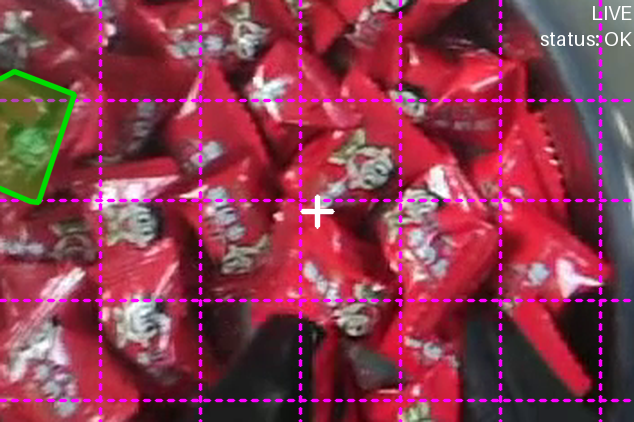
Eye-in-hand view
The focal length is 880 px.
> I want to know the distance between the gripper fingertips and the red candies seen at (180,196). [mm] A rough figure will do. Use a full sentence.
The red candies seen at (180,196) is located 109 mm from the end effector's fingertips.
